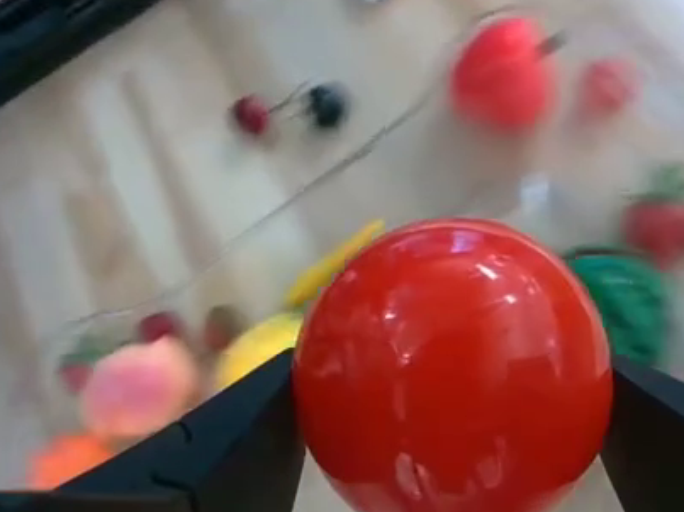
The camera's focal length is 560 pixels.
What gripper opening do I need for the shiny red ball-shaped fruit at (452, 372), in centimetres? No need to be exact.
5
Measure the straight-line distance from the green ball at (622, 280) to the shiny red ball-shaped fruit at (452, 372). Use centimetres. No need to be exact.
16
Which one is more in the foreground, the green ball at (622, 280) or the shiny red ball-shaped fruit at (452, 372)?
shiny red ball-shaped fruit
